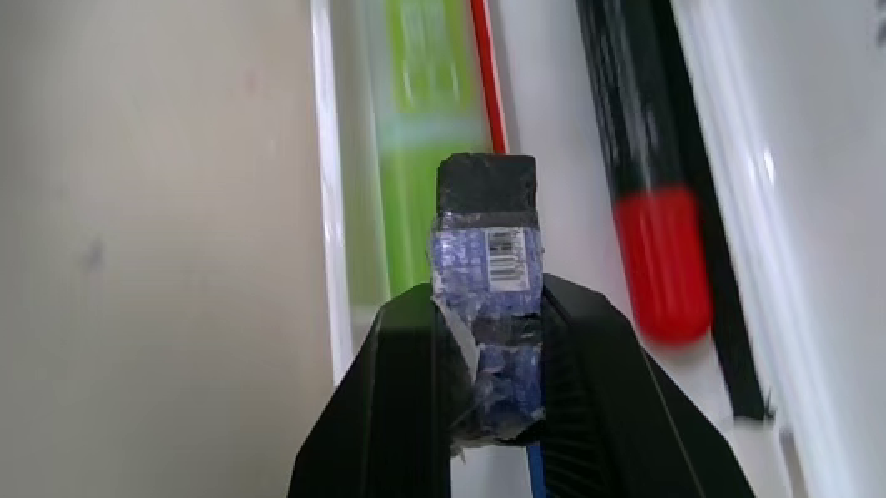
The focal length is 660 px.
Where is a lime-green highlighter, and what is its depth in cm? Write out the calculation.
Pixel: (427, 97)
Edge pixels: (374, 84), (478, 76)
Span in the image = sqrt((478 - 374)^2 + (84 - 76)^2) = 104 px
Actual span ≈ 2.6 cm
Depth = focal length * actual span / span in the image = 660 * 2.6 / 104 = 16.5 cm
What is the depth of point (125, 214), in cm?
14.8
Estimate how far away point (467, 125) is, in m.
0.153
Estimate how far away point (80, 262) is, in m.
0.144
